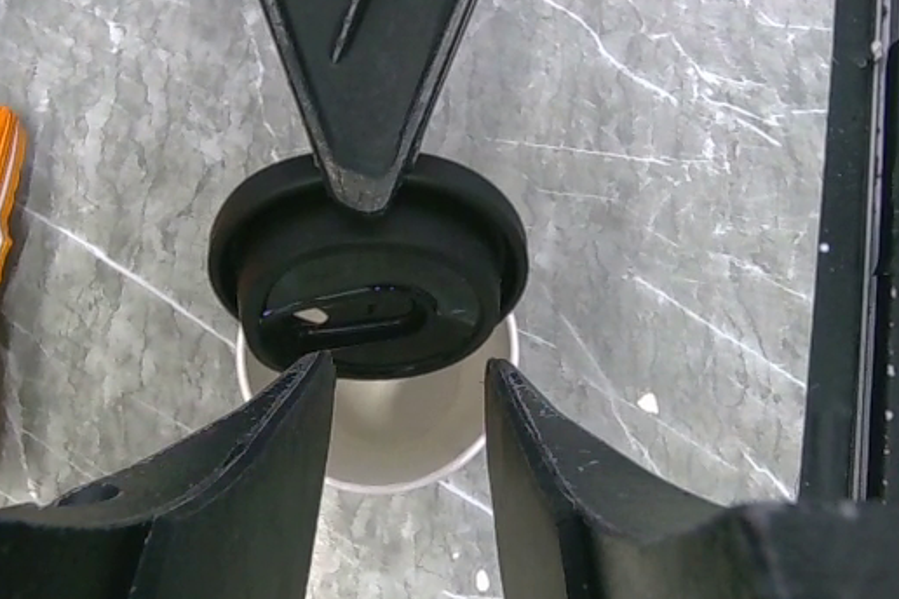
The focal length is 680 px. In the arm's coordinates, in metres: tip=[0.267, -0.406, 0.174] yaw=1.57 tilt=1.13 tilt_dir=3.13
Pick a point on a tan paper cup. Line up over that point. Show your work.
Tan paper cup: at (412, 430)
Going straight down, the gripper lands at: (411, 418)
Error right in the image ~ 0.001 m
Error up in the image ~ -0.005 m
Image right, in the arm's axes = (cos(yaw), sin(yaw)) = (cos(1.57), sin(1.57)) = (0.001, 1.000)
Image up, in the arm's axes = (-sin(yaw), cos(yaw)) = (-1.000, 0.001)
Move = error right * image right + error up * image up = 0.001 * (0.001, 1.000) + (-0.005) * (-1.000, 0.001) = (0.005, 0.001) m
New position = tip + move = (0.267, -0.406) + (0.005, 0.001) = (0.272, -0.405) m
Length of the move = sqrt(0.005**2 + 0.001**2) = 0.005 m
Already lined up (within 0.02 m)? 0.005 < 0.02, so yes
